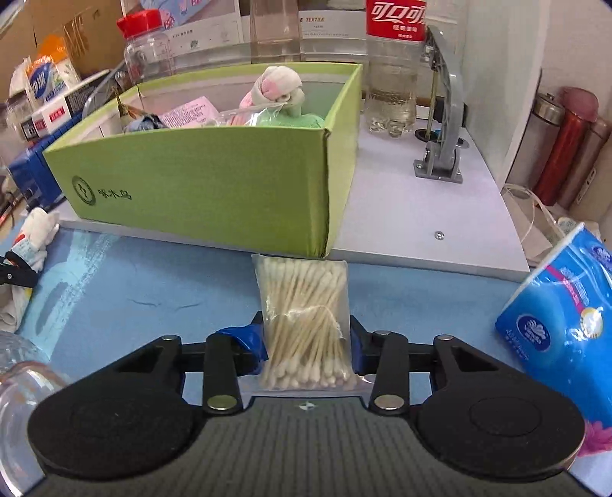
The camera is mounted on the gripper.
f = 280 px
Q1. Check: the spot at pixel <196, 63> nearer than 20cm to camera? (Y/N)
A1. N

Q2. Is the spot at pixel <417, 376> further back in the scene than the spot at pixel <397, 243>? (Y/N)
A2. N

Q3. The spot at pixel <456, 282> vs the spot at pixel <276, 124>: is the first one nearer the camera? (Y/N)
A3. Y

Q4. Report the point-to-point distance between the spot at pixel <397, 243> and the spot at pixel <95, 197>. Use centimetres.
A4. 25.1cm

